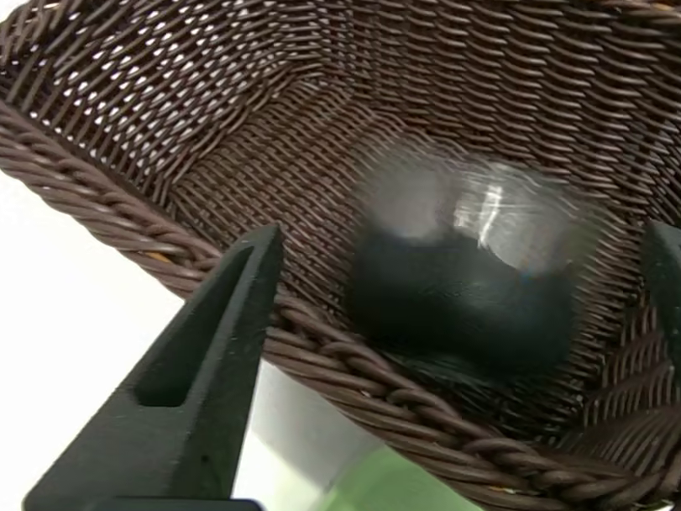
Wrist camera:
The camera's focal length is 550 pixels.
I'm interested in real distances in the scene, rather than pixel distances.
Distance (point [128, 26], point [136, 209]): 13.6 cm
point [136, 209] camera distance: 17.6 cm
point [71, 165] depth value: 19.2 cm
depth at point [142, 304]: 28.2 cm
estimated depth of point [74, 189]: 18.5 cm
